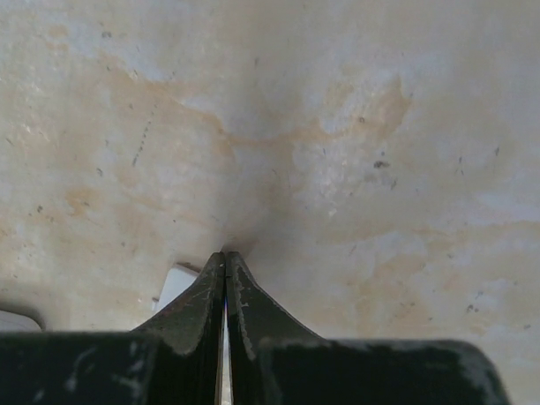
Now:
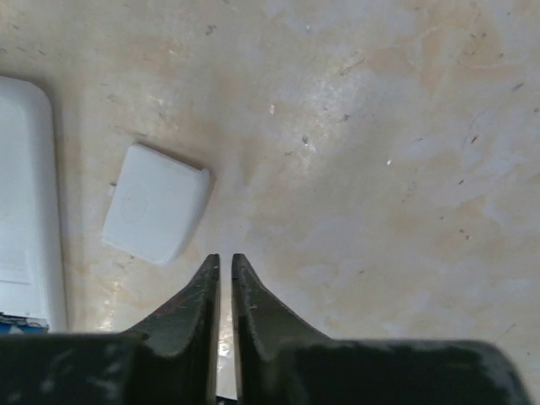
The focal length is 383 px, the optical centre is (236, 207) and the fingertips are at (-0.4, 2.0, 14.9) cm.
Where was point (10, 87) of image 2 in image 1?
[11, 321]
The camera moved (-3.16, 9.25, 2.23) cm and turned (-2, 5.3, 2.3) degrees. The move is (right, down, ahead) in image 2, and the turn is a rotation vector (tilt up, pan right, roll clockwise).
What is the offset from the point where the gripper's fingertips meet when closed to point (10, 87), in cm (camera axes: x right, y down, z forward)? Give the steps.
In image 1: (11, 321)
Lens distortion: small
With the camera's turn undone = (11, 321) rotated by (2, -5.3, -2.3) degrees = (-32, 323)
Shift in y = 323 - 87 = 236 px
Pixels from centre = 323 - 207 = 116 px
Depth = (focal length · move down - pixels from centre · move ahead) / shift = (383 · 9.25 - 116 · 2.23) / 236 = (3542.75 - 258.68) / 236 = 3284.07 / 236 = 13.9 cm
Right of the camera = (x - centre x) · depth / focal length = (10 - 236) · 13.9 / 383 = -8.2 cm
Down from the camera = (y - centre y) · depth / focal length = (87 - 207) · 13.9 / 383 = -4.4 cm
Offset = (right, down, depth) - fingertips = (-8.2, -4.4, 13.9) - (-0.4, 2.0, 14.9) = (-7.8, -6.4, -1.0) cm
Would closing now pinch that exact spot? no
